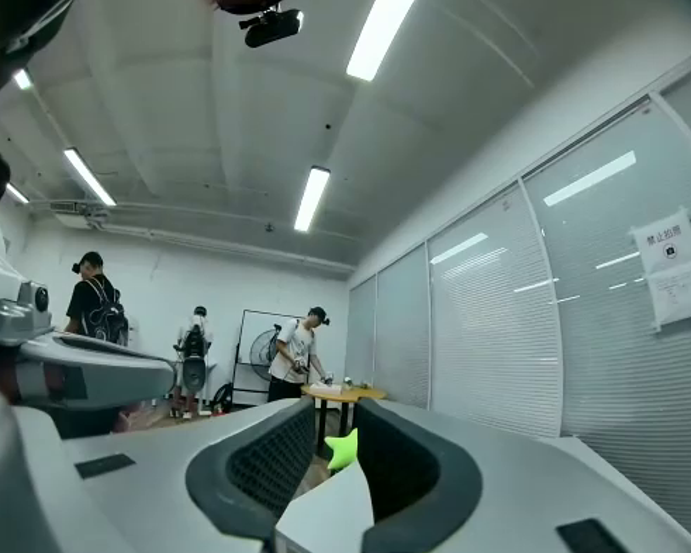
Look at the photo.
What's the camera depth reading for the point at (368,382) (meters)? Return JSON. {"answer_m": 2.73}
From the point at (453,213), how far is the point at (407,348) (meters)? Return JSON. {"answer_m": 1.44}
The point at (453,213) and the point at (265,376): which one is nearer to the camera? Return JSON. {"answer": "point at (453,213)"}
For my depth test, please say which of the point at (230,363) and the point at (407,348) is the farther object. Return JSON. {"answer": "point at (230,363)"}
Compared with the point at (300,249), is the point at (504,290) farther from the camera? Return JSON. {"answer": false}
